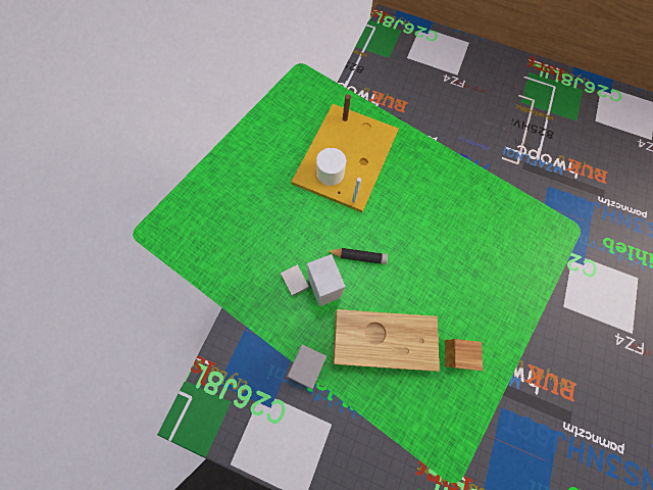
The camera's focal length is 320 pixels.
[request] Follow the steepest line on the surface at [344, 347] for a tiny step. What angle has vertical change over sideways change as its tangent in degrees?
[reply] 0 degrees
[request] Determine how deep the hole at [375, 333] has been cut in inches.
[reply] 0.4 in
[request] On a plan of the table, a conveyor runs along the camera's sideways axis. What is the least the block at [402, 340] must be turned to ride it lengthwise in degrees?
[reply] 4 degrees
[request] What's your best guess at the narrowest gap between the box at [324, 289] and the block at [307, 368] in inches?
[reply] 2.3 in
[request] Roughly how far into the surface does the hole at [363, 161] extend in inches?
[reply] 0.3 in
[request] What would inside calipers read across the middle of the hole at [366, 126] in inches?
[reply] 0.7 in
